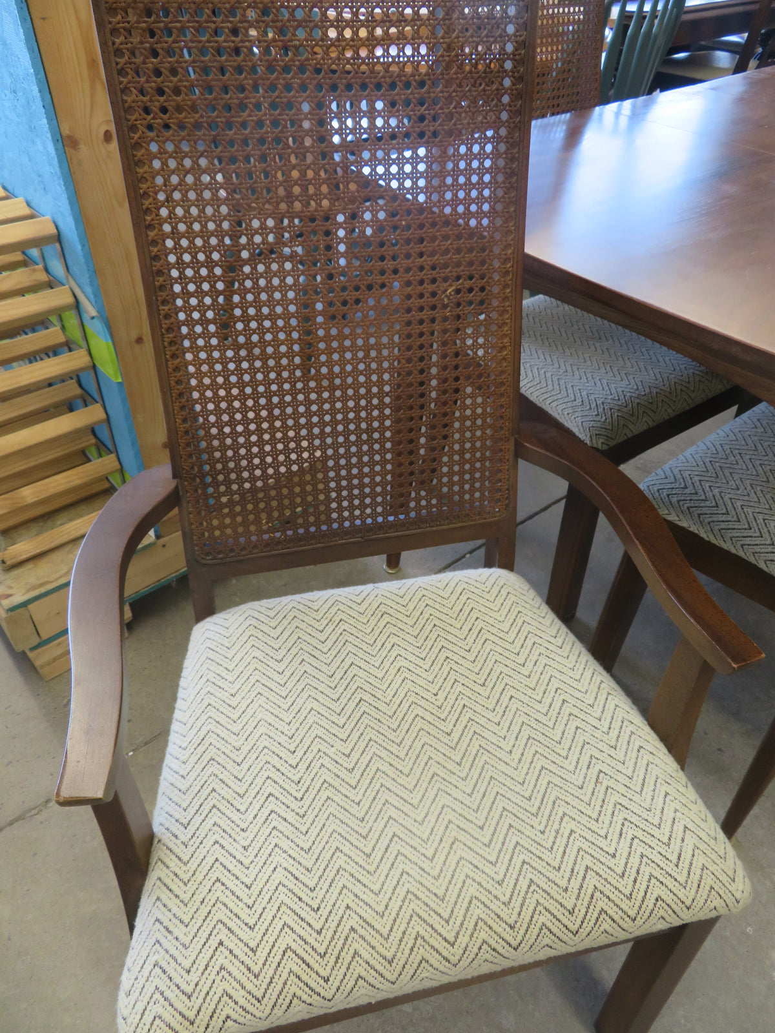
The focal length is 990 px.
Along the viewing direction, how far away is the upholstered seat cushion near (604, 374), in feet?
5.7 feet.

